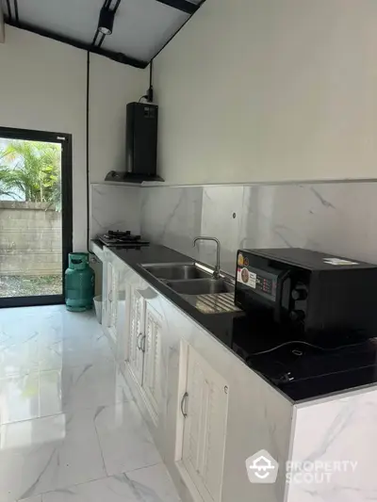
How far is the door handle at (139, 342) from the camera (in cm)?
210.7
